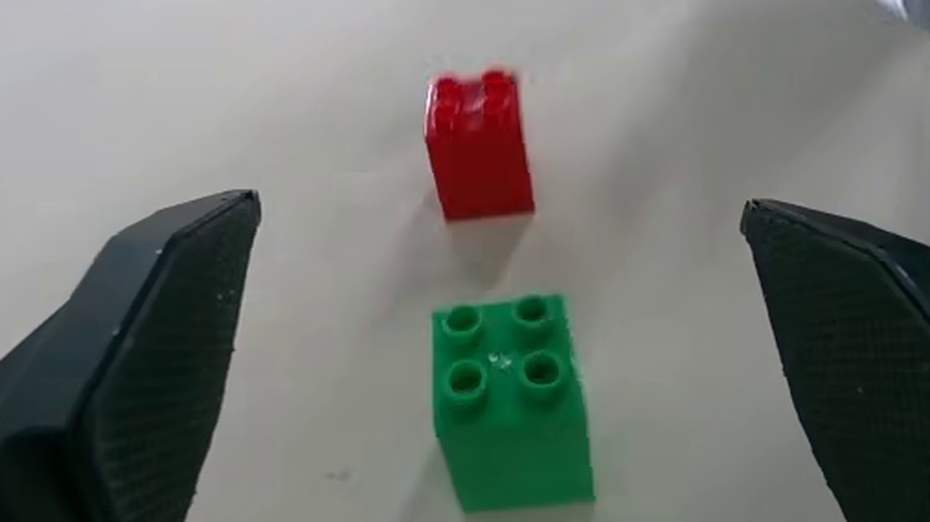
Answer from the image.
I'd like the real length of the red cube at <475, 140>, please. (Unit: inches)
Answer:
1.8 inches
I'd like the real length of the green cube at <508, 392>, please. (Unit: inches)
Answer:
1.8 inches
